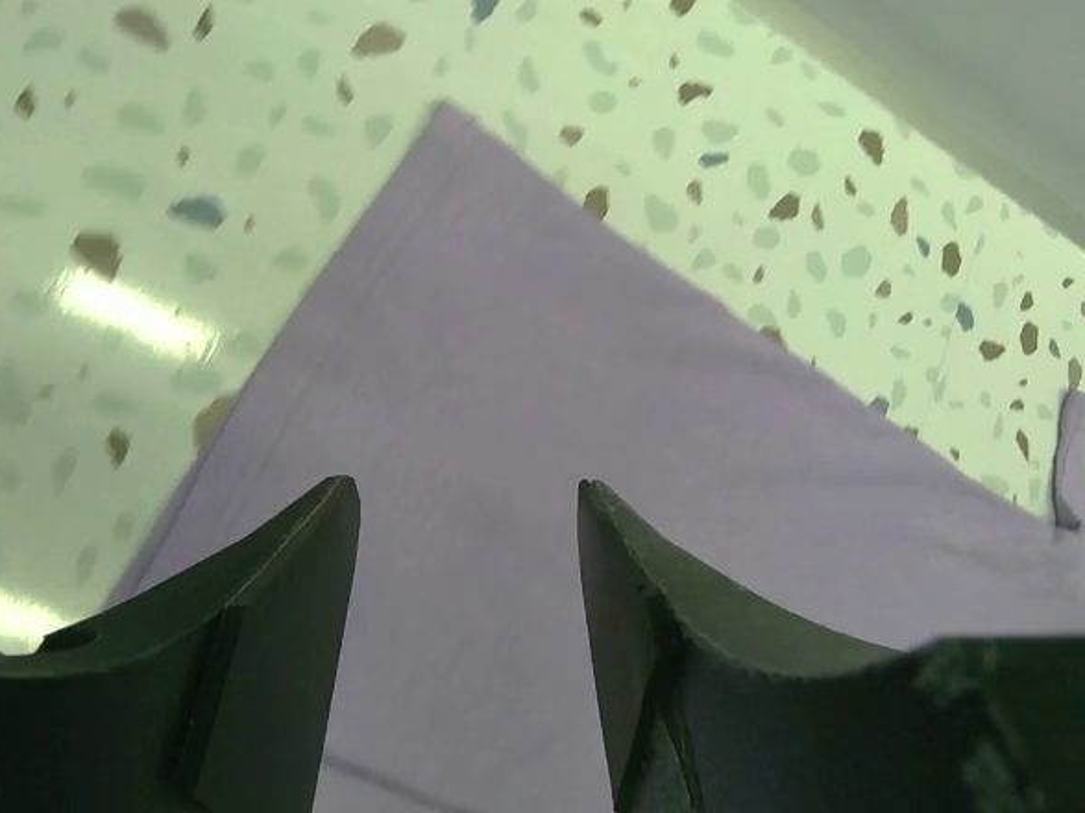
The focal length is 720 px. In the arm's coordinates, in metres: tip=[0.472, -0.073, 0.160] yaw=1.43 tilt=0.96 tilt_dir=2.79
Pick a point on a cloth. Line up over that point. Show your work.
Cloth: at (642, 407)
Spot straight below the gripper: (372, 466)
Gap right in the picture ≈ 0.121 m
Gap up in the picture ≈ 0.026 m
Picture right, in the arm's axes = (cos(yaw), sin(yaw)) = (cos(1.43), sin(1.43)) = (0.140, 0.990)
Picture up, in the arm's axes = (-sin(yaw), cos(yaw)) = (-0.990, 0.140)
Move = gap right × picture right + gap up × picture up = 0.121 × (0.140, 0.990) + 0.026 × (-0.990, 0.140) = (-0.009, 0.123) m
Goal = tip + move = (0.472, -0.073) + (-0.009, 0.123) = (0.463, 0.050) m
Distance to move = √((-0.009)² + 0.123²) = 0.123 m
Lined up already (within 0.02 m)? 0.123 ≥ 0.02, so no
